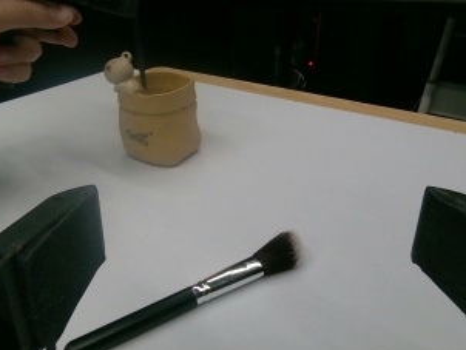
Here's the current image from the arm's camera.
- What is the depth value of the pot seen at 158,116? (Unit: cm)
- 31.0 cm.
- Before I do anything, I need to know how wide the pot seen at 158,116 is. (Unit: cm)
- I'd estimate 7.9 cm.
